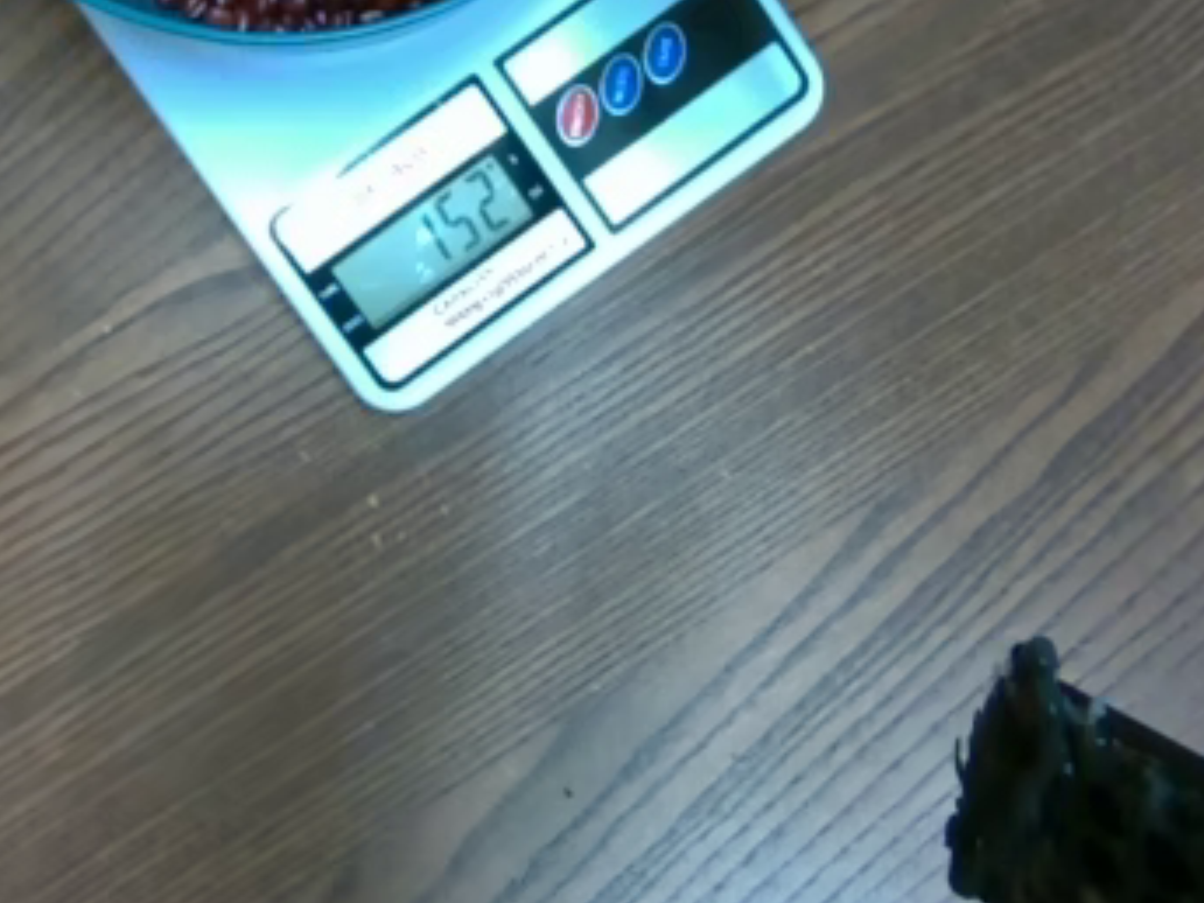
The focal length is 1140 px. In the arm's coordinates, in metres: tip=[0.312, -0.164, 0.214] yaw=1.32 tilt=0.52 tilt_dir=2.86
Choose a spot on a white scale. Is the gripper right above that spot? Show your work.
White scale: at (439, 166)
Going straight down, the gripper lands at: (429, 493)
Offset right in the picture ≈ 0.001 m
Offset up in the picture ≈ 0.087 m
Picture right, in the arm's axes = (cos(yaw), sin(yaw)) = (cos(1.32), sin(1.32)) = (0.248, 0.969)
Picture up, in the arm's axes = (-sin(yaw), cos(yaw)) = (-0.969, 0.248)
Move = offset right × picture right + offset up × picture up = 0.001 × (0.248, 0.969) + 0.087 × (-0.969, 0.248) = (-0.084, 0.023) m
Goal = tip + move = (0.312, -0.164) + (-0.084, 0.023) = (0.228, -0.141) m
Distance to move = √((-0.084)² + 0.023²) = 0.087 m
Lined up (within 0.02 m)? 0.087 ≥ 0.02, so no
